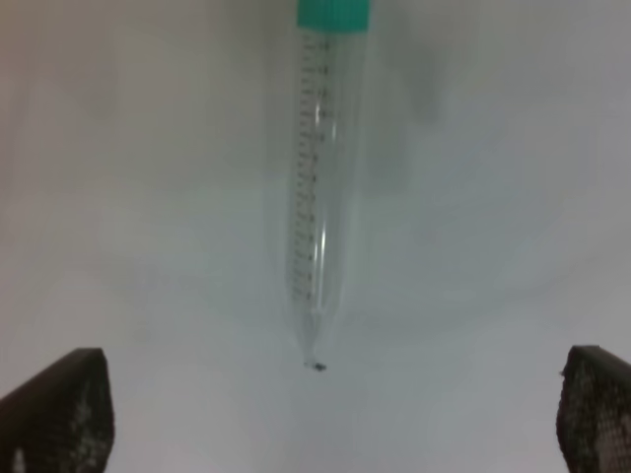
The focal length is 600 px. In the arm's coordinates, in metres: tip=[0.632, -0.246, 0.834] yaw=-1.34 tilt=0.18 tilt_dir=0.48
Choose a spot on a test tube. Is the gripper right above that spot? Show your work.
Test tube: pixel (320, 197)
Spot straight below the gripper: (327, 267)
Error right in the image ≈ -0.004 m
Error up in the image ≈ 0.024 m
Image right, in the arm's axes = (cos(yaw), sin(yaw)) = (cos(-1.34), sin(-1.34)) = (0.229, -0.973)
Image up, in the arm's axes = (-sin(yaw), cos(yaw)) = (0.973, 0.229)
Move = error right * image right + error up * image up = -0.004 * (0.229, -0.973) + 0.024 * (0.973, 0.229) = (0.022, 0.009) m
Goal = tip + move = (0.632, -0.246) + (0.022, 0.009) = (0.654, -0.237) m
Distance to move = sqrt(0.022^2 + 0.009^2) = 0.024 m
Lined up (within 0.02 m)? 0.024 >= 0.02, so no
